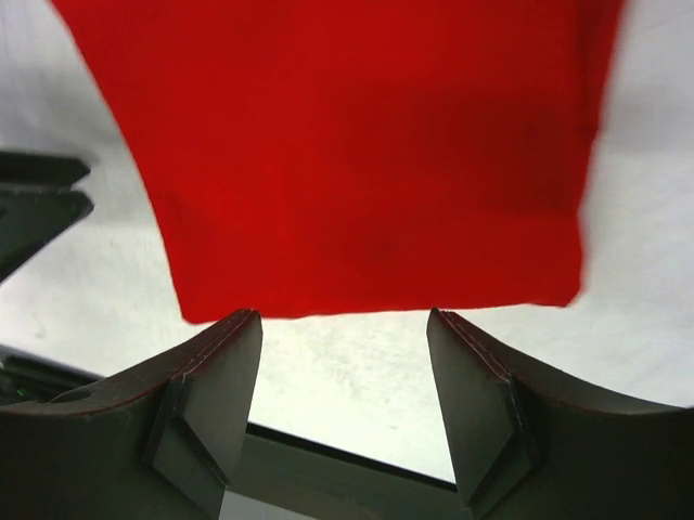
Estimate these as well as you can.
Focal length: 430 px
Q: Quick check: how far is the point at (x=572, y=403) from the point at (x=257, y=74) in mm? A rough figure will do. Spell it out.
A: Two hundred millimetres.
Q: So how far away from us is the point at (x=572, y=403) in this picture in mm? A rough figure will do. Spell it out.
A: Sixty-six millimetres.
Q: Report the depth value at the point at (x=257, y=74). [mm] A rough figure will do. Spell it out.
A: Two hundred eleven millimetres.
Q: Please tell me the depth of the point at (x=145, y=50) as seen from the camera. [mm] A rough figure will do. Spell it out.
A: Two hundred eighteen millimetres.
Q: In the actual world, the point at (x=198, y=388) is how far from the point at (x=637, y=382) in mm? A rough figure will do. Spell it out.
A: Two hundred seventy-eight millimetres.
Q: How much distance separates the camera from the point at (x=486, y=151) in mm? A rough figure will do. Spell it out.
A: Two hundred five millimetres.
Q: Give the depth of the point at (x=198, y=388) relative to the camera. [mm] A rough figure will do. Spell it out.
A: Eighty-nine millimetres.
